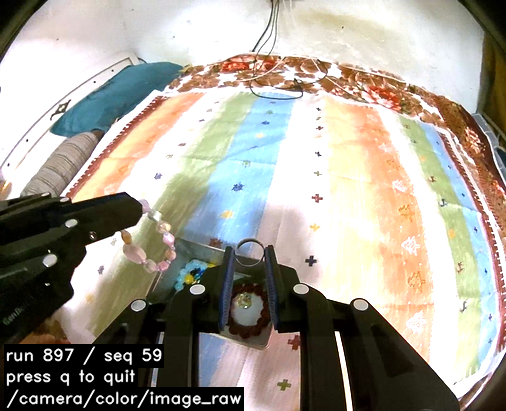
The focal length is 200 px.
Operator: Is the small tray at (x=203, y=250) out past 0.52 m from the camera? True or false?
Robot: False
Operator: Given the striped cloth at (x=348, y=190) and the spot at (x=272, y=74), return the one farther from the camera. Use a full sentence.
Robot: From the camera's viewpoint, the farther of the striped cloth at (x=348, y=190) and the spot at (x=272, y=74) is the spot at (x=272, y=74).
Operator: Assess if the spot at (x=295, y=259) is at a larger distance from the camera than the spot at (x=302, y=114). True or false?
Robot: False
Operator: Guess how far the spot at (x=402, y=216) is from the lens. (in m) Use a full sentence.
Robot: Looking through the camera, the spot at (x=402, y=216) is about 0.281 m away.
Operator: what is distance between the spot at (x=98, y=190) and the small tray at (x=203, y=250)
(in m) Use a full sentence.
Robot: Measured point to point, the spot at (x=98, y=190) and the small tray at (x=203, y=250) are 0.374 m apart.
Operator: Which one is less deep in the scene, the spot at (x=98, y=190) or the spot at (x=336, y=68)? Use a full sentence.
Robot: The nearer to the camera, of the spot at (x=98, y=190) and the spot at (x=336, y=68), is the spot at (x=98, y=190).
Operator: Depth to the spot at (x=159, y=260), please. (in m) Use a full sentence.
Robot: Seen from the camera, the spot at (x=159, y=260) lies at a depth of 0.268 m.
